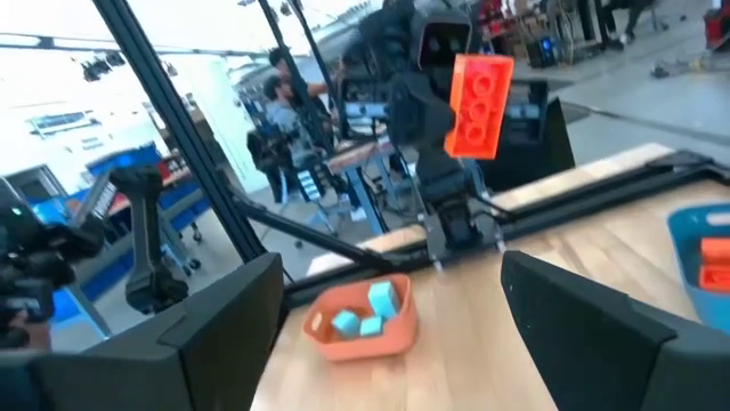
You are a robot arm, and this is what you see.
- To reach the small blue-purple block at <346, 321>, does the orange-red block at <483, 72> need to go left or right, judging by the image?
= left
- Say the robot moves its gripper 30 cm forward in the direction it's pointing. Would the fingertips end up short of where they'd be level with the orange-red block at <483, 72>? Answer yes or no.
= no
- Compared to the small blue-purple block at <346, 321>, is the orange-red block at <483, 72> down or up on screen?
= up
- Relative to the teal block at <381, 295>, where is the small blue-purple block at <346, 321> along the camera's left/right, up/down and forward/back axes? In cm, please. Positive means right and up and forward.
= -4.9, -4.6, 3.1
